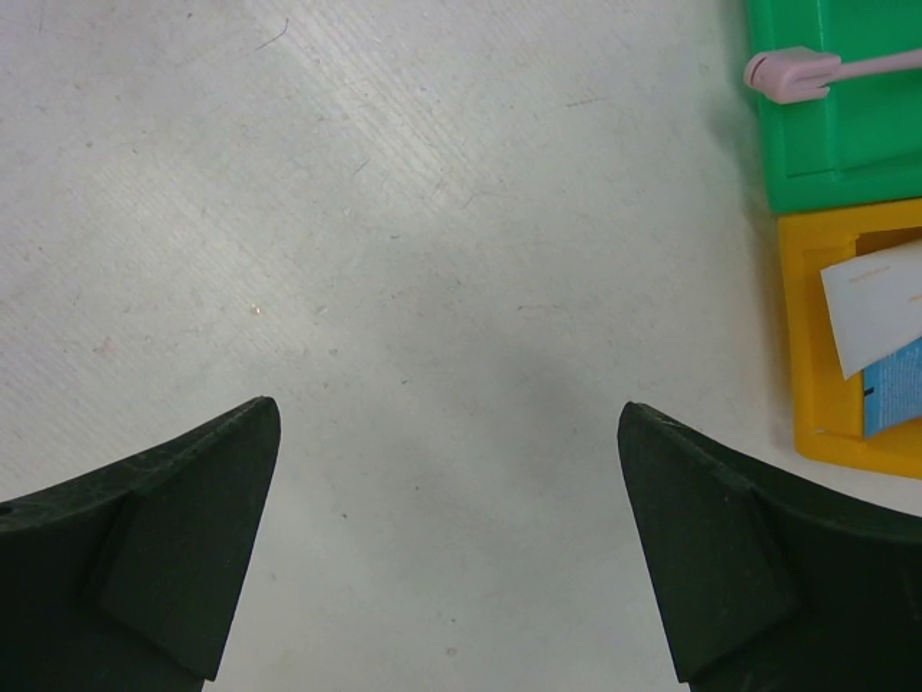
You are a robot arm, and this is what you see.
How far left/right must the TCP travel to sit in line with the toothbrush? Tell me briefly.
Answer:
13.0cm right to line up with the toothbrush.
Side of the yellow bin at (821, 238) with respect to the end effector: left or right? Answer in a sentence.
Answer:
I'd say right.
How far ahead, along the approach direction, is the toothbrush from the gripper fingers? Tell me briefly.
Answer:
Roughly 13.2cm.
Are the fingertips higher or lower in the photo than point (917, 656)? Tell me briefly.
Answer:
In the photo, the fingertips appear higher than point (917, 656).
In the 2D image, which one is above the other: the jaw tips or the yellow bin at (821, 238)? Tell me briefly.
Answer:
In the 2D image, the yellow bin at (821, 238) is above the jaw tips.
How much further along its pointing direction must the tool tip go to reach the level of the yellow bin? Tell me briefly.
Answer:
Approximately 10.7cm.
